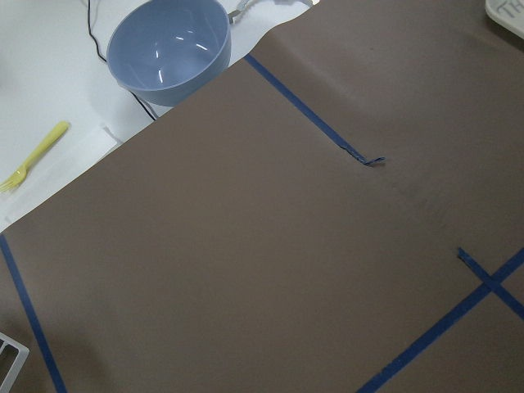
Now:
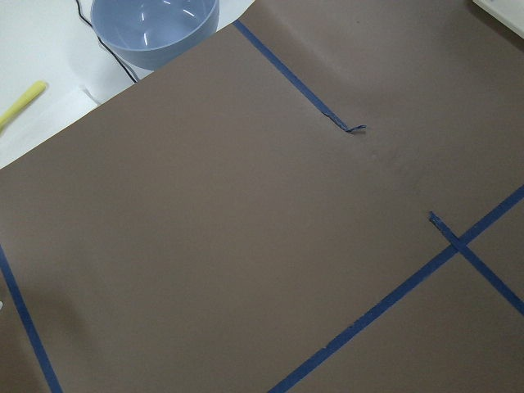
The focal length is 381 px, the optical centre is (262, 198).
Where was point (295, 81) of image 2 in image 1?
[310, 113]
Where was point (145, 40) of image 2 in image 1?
[160, 77]
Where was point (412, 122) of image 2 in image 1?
[434, 151]
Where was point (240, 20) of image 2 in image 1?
[251, 54]
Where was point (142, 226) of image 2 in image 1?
[162, 269]
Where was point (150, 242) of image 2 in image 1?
[169, 286]
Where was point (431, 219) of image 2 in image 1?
[459, 256]
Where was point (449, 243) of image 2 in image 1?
[481, 282]
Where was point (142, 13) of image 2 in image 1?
[156, 51]
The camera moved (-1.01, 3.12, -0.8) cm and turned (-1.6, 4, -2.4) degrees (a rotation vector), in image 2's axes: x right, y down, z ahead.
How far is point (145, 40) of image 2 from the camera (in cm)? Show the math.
Same point in image 1: (160, 77)
Lens distortion: small
With the camera's turn undone = (160, 77) rotated by (1.6, -4, 2.4) degrees = (135, 58)
Parallax in y = 58 - 40 = 18 px
Pixels from centre = 58 - 198 = -140 px
Depth = (focal length × move down - pixels from centre × move ahead) / parallax = (381 × 3.12 - (-140) × (-0.8)) / 18 = (1188.72 - 112) / 18 = 1076.72 / 18 = 59.8 cm
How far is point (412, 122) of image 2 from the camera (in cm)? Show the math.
Same point in image 1: (434, 151)
Lens distortion: small
With the camera's turn undone = (434, 151) rotated by (1.6, -4, 2.4) degrees = (405, 148)
Parallax in y = 148 - 122 = 26 px
Pixels from centre = 148 - 198 = -50 px
Depth = (focal length × move down - pixels from centre × move ahead) / parallax = (381 × 3.12 - (-50) × (-0.8)) / 26 = (1188.72 - 40) / 26 = 1148.72 / 26 = 44.2 cm
